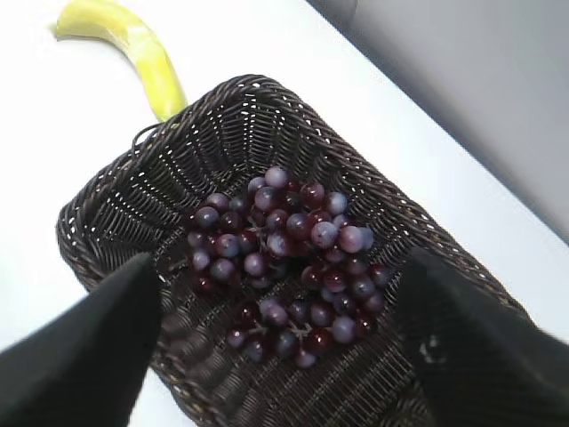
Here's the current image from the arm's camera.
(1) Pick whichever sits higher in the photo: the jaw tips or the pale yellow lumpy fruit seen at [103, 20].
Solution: the pale yellow lumpy fruit seen at [103, 20]
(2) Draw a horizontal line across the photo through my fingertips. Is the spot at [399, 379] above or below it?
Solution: below
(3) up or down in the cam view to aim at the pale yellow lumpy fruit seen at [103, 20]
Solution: up
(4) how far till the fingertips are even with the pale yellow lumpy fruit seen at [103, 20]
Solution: 14 inches
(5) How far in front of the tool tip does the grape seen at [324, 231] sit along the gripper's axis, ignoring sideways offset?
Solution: 6 inches
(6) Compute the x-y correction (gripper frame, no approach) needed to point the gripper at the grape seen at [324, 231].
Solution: 1 inch to the right and 3 inches down
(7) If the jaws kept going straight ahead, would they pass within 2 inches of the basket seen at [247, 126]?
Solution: yes
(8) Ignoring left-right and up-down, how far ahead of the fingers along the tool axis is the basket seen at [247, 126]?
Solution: 10 inches
